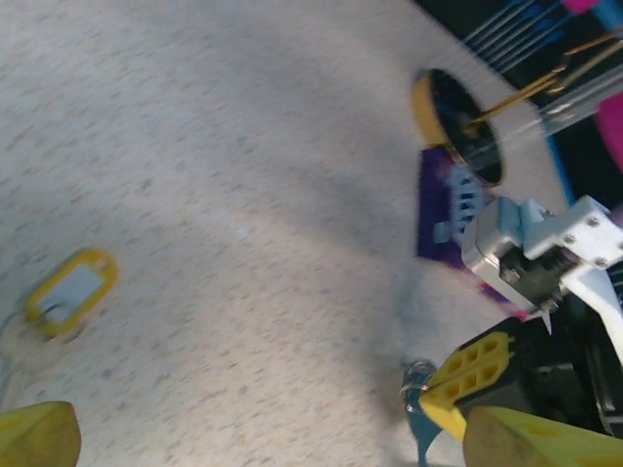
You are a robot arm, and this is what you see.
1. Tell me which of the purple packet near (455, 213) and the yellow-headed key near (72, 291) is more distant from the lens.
The purple packet
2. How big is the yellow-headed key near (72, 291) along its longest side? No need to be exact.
Approximately 5 centimeters
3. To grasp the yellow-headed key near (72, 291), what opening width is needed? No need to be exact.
Approximately 2 centimeters
